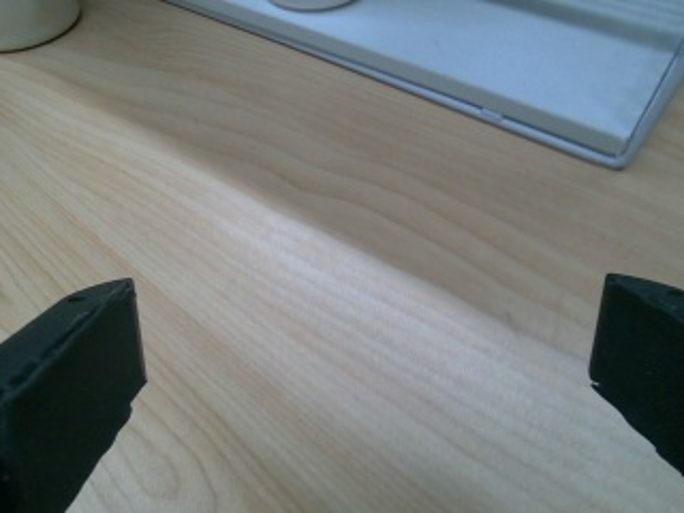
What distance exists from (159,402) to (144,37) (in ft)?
0.735

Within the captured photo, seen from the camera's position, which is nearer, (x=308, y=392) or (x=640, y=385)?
(x=640, y=385)

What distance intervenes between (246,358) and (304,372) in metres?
0.020

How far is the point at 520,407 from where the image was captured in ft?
0.465

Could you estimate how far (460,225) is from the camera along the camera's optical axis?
18.3 centimetres

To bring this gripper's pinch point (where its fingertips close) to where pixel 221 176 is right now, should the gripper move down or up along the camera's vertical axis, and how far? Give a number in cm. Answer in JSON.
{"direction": "up", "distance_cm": 4.1}

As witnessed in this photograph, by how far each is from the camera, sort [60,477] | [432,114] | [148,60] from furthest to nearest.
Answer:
[148,60] > [432,114] > [60,477]

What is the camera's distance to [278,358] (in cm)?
15.2

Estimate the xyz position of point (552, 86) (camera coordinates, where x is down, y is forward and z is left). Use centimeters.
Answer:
(-7.5, 20.7, -9.3)

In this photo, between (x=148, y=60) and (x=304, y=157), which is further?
(x=148, y=60)

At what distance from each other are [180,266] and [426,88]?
0.469 ft

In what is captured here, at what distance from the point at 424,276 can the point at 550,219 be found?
0.190 feet

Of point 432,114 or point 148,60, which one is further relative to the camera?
point 148,60

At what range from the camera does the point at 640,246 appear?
0.575 feet

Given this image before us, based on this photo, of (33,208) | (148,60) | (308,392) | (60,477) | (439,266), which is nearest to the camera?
(60,477)

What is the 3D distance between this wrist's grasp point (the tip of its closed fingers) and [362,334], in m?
0.048

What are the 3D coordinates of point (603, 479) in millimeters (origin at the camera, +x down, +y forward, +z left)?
(62, 130, -72)

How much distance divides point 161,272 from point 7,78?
175 millimetres

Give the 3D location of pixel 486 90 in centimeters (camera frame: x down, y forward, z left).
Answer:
(-7.4, 20.8, -6.4)

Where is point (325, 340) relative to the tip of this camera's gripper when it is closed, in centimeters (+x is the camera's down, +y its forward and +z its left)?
(2.2, 4.3, 1.0)

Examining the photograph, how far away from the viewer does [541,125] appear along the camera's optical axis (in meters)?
0.203

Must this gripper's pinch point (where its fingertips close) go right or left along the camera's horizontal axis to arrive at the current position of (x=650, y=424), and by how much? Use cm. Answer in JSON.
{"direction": "right", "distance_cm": 4.4}

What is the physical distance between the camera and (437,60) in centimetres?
22.1

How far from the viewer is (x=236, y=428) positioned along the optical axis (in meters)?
0.139

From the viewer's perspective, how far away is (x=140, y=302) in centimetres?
16.5

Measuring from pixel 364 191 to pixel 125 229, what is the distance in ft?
0.324

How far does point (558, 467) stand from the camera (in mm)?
132
